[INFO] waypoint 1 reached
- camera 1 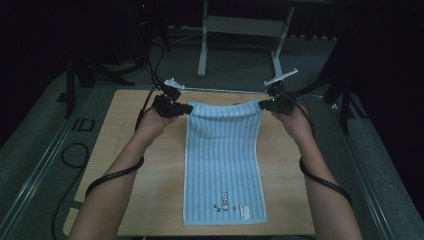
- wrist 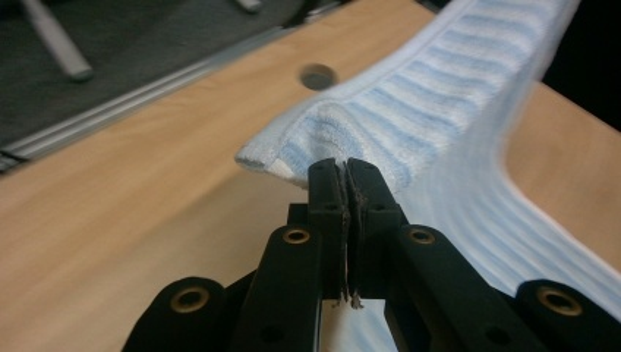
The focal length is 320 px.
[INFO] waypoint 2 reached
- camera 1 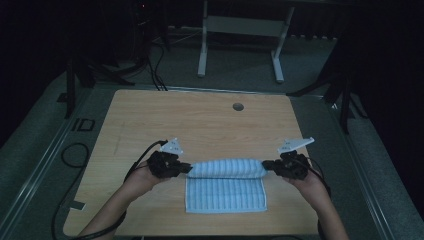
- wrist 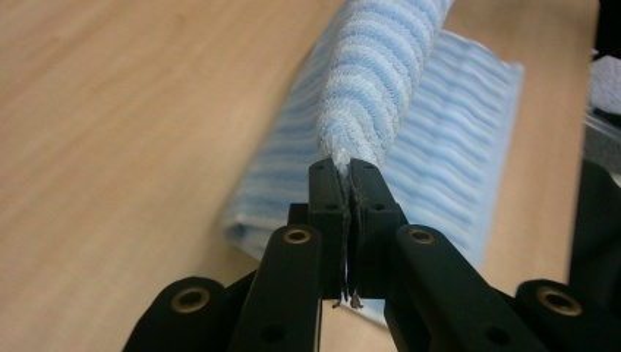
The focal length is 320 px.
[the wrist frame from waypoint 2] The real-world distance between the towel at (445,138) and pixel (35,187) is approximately 28.7 cm.
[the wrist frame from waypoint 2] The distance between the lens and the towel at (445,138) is 25.1 cm.
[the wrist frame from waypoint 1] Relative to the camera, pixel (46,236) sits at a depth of 27.5 cm.
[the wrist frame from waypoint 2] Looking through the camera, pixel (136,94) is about 23.5 cm away.
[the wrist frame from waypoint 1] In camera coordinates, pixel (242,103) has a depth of 36.9 cm.
